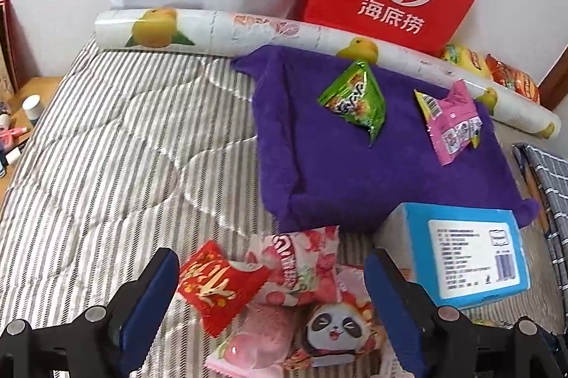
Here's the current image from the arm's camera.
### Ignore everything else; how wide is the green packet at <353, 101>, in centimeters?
Approximately 6.6 centimeters

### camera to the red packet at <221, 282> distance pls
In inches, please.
Approximately 6.9 inches

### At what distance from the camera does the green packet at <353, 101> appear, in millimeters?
Approximately 303 millimeters

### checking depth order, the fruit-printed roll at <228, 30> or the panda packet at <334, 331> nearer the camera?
The panda packet

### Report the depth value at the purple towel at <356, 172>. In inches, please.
Approximately 11.5 inches

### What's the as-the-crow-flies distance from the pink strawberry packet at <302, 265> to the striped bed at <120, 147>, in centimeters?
Approximately 19.4 centimeters

